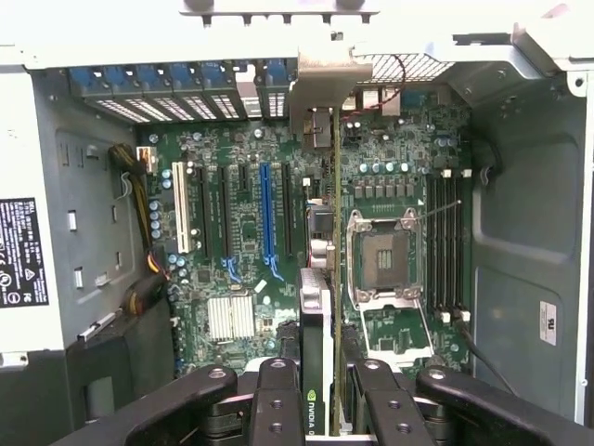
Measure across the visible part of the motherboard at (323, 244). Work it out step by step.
Actual size ≈ 30.5 cm
Opposite edges: (167, 263), (468, 227)
Size in the image = sqrt((468 - 167)^2 + (263 - 227)^2) = 303 px
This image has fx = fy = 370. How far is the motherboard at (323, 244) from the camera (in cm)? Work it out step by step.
Depth = focal length * actual size / size in the image = 370 * 30.5 / 303 = 37.2 cm
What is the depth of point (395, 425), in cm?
7.6
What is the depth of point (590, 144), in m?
0.218
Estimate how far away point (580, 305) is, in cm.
23.0
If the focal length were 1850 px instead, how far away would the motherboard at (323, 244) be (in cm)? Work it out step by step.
Depth = focal length * actual size / size in the image = 1850 * 30.5 / 303 = 186.2 cm
